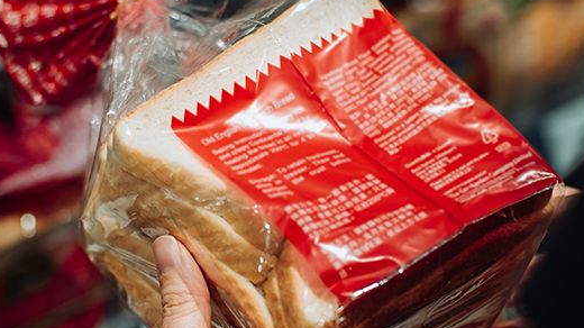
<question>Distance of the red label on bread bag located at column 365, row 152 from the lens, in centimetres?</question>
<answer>About 77.6 centimetres.</answer>
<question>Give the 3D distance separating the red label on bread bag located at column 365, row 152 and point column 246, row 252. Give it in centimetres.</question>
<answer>About 6.8 centimetres.</answer>
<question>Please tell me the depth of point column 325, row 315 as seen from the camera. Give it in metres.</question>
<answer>About 0.733 metres.</answer>
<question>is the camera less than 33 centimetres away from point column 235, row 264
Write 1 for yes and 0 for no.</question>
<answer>0</answer>
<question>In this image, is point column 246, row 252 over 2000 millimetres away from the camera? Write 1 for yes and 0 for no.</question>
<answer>0</answer>
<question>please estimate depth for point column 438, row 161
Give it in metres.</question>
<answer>About 0.778 metres.</answer>
